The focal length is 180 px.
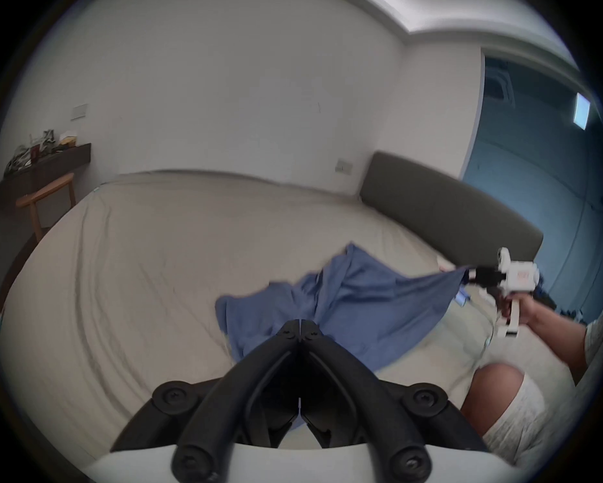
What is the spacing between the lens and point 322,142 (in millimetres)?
1278

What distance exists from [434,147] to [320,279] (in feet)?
4.366

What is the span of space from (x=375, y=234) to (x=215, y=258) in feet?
2.514

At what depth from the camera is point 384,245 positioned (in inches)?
32.15

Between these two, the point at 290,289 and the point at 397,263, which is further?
the point at 397,263

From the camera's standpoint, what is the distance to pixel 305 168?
4.428ft

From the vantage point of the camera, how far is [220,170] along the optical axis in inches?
43.80

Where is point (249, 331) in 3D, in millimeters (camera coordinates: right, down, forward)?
(-89, 153, 282)

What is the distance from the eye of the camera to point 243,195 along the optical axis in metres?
0.876

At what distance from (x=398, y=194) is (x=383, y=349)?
4.087 ft

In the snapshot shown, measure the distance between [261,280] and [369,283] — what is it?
12.18 inches

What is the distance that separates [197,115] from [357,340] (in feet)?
4.427

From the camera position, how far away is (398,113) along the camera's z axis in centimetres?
121.1

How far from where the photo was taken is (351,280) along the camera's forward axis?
495 millimetres

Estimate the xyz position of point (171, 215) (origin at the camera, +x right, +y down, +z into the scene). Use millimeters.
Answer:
(-460, -93, 539)

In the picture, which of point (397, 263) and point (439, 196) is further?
point (439, 196)

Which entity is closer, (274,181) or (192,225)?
(192,225)

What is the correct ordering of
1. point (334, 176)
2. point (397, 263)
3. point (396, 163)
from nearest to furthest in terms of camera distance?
point (397, 263), point (396, 163), point (334, 176)

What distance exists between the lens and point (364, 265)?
586 mm

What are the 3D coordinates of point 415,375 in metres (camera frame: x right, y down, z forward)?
(0.235, 0.276, 0.263)

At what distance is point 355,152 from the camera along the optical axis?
143.0 cm

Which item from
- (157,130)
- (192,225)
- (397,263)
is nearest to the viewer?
(192,225)

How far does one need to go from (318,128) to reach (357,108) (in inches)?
16.14
